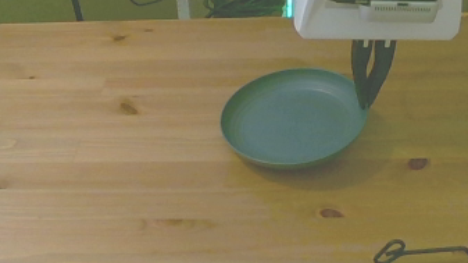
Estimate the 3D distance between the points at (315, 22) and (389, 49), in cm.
10.3
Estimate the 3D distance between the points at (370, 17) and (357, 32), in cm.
2.3
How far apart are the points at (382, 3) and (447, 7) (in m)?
0.079
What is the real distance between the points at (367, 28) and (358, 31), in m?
0.010
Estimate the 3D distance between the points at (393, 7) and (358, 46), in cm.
6.1
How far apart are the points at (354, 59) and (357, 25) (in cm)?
5.8
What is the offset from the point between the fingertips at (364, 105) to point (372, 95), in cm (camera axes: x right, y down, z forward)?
0.7, -1.4, -1.7
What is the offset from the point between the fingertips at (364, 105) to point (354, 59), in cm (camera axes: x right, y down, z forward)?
-1.8, -5.9, -2.4
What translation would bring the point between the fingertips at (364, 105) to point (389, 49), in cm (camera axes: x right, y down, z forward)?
2.1, -7.1, -4.2
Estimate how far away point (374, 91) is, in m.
0.678
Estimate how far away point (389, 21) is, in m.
0.633
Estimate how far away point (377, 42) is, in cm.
65.8
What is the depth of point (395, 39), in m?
0.651
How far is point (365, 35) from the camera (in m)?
0.638
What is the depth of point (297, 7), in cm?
63.2
